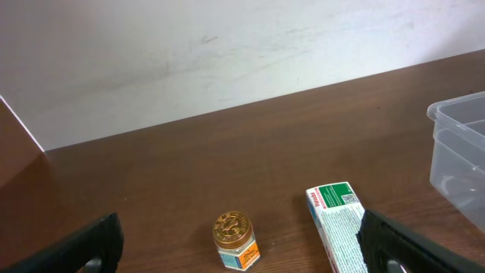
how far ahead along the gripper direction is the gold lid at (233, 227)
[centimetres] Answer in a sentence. The along-axis distance from the fingertips to the gold lid at (233, 227) works out to 10.7 centimetres.
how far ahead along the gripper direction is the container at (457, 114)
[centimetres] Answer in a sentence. The along-axis distance from the fingertips to the container at (457, 114) works out to 17.2 centimetres.
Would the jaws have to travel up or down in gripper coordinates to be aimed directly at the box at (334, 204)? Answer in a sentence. In the end effector's frame, pointing straight at the box at (334, 204) requires the gripper to move down.
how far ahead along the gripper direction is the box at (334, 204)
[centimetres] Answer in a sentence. The along-axis distance from the fingertips to the box at (334, 204) works out to 13.7 centimetres.
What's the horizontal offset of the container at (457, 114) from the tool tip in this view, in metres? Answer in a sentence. The arm's lateral step to align the jaws with the container at (457, 114) is 0.227 metres right.
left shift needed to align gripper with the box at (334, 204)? No.
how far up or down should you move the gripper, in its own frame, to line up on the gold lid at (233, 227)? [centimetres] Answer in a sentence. In the gripper's frame, the vertical correction needed to align with the gold lid at (233, 227) is 11.2 centimetres down.
